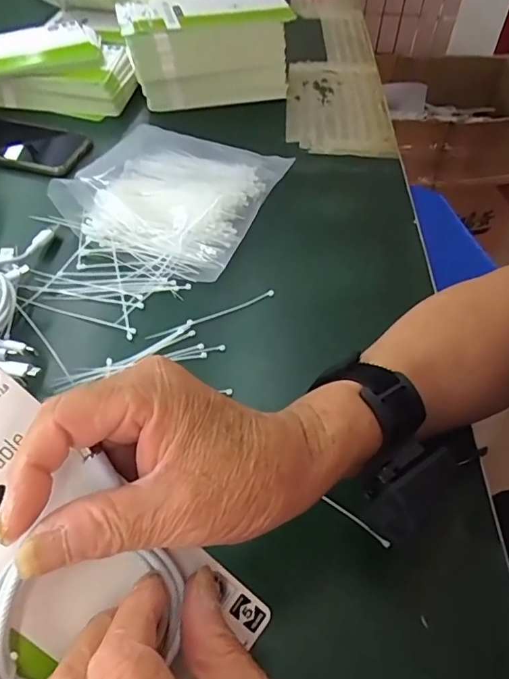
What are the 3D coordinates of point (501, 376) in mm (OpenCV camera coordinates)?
(160, 24, 327)

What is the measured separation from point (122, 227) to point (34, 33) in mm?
351

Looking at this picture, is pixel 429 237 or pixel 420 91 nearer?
pixel 429 237

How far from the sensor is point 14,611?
0.660 ft

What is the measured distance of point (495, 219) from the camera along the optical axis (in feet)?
4.247

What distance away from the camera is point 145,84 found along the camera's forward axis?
1.921 feet

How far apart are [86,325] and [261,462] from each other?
26.3cm

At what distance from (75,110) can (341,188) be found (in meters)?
0.338

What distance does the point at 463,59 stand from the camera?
117.9 centimetres

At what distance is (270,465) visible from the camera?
0.721ft

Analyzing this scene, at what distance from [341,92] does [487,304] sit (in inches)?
17.27

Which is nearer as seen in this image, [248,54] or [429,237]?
[248,54]

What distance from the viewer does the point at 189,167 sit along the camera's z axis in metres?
0.535

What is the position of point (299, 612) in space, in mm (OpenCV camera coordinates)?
(26, 160, 297)

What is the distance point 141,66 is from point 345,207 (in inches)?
10.96

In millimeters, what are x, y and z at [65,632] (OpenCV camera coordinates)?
(-77, 119, 206)

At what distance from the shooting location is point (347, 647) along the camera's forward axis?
28.7 cm

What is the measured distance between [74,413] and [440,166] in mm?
1188

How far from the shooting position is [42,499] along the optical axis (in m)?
0.192

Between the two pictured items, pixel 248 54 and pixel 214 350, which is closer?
pixel 214 350

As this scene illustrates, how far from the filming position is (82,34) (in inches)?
24.91

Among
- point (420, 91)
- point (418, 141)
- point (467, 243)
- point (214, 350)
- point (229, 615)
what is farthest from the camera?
point (420, 91)

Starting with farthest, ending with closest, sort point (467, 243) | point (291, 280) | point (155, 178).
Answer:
point (467, 243) > point (155, 178) > point (291, 280)
